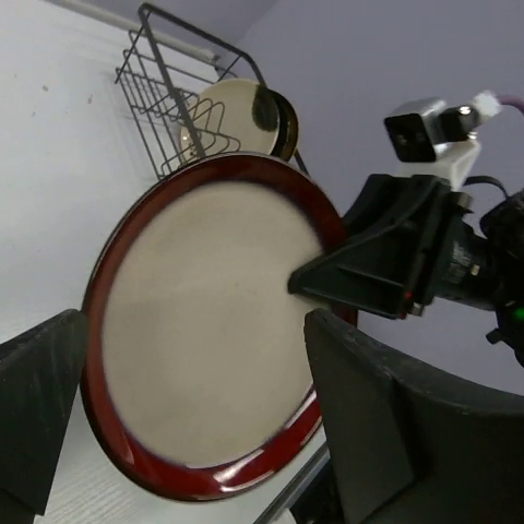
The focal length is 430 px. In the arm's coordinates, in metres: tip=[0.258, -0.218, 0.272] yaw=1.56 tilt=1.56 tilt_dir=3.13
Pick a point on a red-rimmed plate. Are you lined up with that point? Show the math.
Red-rimmed plate: pixel (163, 475)
Going straight down, the gripper lands at: (89, 382)
Error right in the image ≈ 0.063 m
Error up in the image ≈ -0.025 m
Image right, in the arm's axes = (cos(yaw), sin(yaw)) = (cos(1.56), sin(1.56)) = (0.011, 1.000)
Image up, in the arm's axes = (-sin(yaw), cos(yaw)) = (-1.000, 0.011)
Move = error right × image right + error up × image up = 0.063 × (0.011, 1.000) + (-0.025) × (-1.000, 0.011) = (0.026, 0.063) m
Goal = tip + move = (0.258, -0.218) + (0.026, 0.063) = (0.284, -0.155) m
Length of the move = √(0.026² + 0.063²) = 0.068 m
Lined up (within 0.02 m)? 0.068 ≥ 0.02, so no
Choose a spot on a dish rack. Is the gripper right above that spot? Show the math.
Dish rack: pixel (168, 90)
Going straight down, the gripper lands at: (89, 382)
Error right in the image ≈ 0.058 m
Error up in the image ≈ 0.404 m
Image right, in the arm's axes = (cos(yaw), sin(yaw)) = (cos(1.56), sin(1.56)) = (0.011, 1.000)
Image up, in the arm's axes = (-sin(yaw), cos(yaw)) = (-1.000, 0.011)
Move = error right × image right + error up × image up = 0.058 × (0.011, 1.000) + 0.404 × (-1.000, 0.011) = (-0.403, 0.062) m
Goal = tip + move = (0.258, -0.218) + (-0.403, 0.062) = (-0.145, -0.156) m
Length of the move = √((-0.403)² + 0.062²) = 0.408 m
Lined up (within 0.02 m)? 0.408 ≥ 0.02, so no
